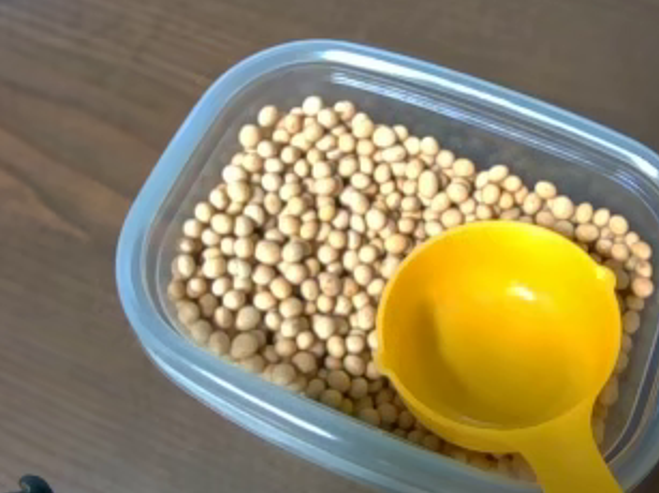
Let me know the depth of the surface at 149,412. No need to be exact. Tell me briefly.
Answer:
From where the picture was taken, the surface at 149,412 is about 25 centimeters away.
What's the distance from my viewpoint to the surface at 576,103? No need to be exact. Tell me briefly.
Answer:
The surface at 576,103 lies at roughly 30 centimeters from the camera.
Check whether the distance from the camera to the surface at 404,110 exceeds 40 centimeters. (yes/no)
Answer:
No.
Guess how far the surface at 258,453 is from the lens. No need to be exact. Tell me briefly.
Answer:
The z-distance from the camera to the surface at 258,453 is 24 centimeters.
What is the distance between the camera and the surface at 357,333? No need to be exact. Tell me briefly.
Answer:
The surface at 357,333 sits 21 centimeters from the camera.
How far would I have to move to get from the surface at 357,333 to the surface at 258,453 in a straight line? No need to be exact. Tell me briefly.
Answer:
The distance separating the surface at 357,333 and the surface at 258,453 is roughly 6 centimeters.
